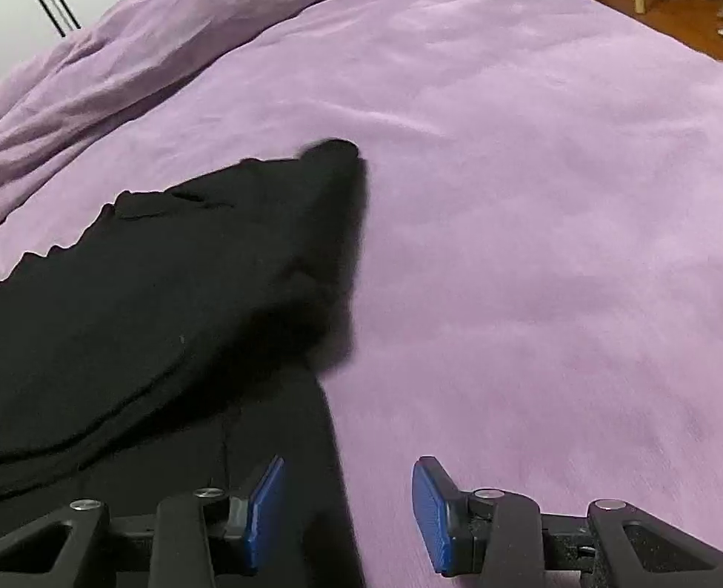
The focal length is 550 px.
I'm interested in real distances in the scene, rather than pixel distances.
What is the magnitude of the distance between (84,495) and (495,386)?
191mm

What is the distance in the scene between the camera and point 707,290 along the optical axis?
0.559 ft

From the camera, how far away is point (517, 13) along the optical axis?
16.84 inches

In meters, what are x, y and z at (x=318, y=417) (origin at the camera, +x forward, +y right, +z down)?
(0.203, -0.016, 0.046)

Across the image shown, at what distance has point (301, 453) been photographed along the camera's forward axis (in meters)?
0.19

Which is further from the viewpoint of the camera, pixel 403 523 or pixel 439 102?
pixel 439 102

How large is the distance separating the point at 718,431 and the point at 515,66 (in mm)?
289

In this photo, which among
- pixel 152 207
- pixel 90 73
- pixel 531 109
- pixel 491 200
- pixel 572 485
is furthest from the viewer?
pixel 90 73

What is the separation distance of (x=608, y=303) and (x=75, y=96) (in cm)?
81.2

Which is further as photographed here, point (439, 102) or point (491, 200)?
point (439, 102)

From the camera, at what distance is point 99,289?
0.36 meters

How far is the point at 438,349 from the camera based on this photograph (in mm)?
206

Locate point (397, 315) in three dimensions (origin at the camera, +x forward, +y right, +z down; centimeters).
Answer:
(22.7, 1.5, 0.9)

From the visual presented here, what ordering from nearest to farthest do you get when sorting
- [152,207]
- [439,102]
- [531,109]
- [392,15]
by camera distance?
[531,109] → [439,102] → [152,207] → [392,15]

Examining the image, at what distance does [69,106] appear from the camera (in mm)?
722

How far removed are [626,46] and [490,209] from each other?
194 mm

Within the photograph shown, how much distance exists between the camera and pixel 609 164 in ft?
0.79

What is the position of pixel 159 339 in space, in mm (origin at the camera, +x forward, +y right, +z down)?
(280, -107, 23)

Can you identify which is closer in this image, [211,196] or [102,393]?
[102,393]

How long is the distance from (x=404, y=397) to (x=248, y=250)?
0.14 meters

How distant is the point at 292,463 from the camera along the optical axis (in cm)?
19.2

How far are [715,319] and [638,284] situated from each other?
0.03 metres

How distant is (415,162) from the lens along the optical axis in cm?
30.6
